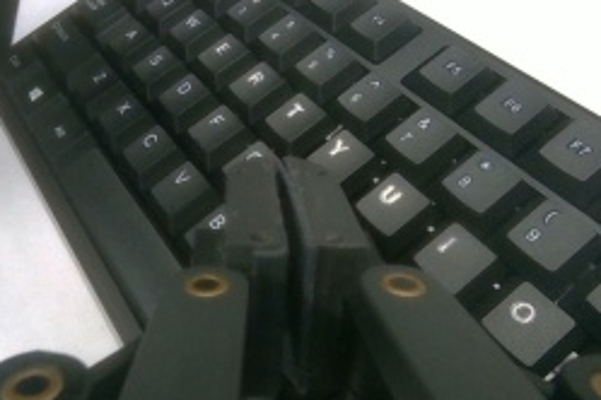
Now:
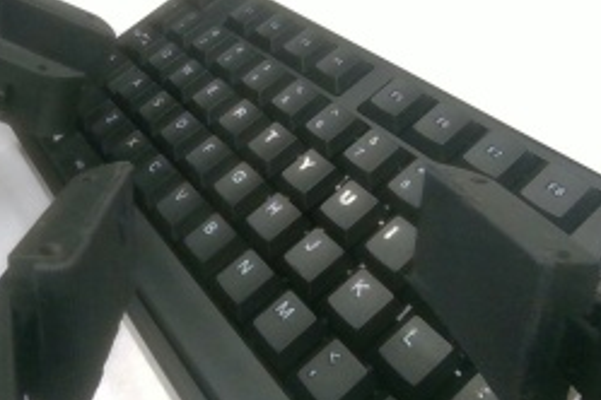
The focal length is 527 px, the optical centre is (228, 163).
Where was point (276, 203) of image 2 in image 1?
hidden
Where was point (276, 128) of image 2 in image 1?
[300, 101]
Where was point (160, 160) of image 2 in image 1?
[157, 132]
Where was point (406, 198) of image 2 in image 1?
[465, 200]
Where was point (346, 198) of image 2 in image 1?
[388, 196]
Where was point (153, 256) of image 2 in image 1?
[145, 252]
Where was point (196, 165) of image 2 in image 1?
[202, 140]
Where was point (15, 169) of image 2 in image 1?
out of view
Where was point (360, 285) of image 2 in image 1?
hidden
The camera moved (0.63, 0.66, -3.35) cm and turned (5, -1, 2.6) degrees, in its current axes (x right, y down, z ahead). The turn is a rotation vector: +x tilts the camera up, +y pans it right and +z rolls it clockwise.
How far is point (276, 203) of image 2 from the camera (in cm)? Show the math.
Match in image 1: hidden, so can't triangulate
Estimated depth ≈ 16.8 cm
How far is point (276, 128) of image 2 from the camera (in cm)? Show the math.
Match in image 1: (300, 101)
Lens distortion: small
With the camera's turn undone = (300, 101) rotated by (-5, 1, -2.6) degrees = (307, 144)
Disparity in x = 307 - 276 = 31 px
Pixels from centre = 307 - 228 = 79 px
Depth = (focal length · move right - pixels from centre · move ahead) / disparity = (527 · 0.63 - 79 · (-3.35)) / 31 = (332.01 - (-264.65)) / 31 = 596.66 / 31 = 19.2 cm
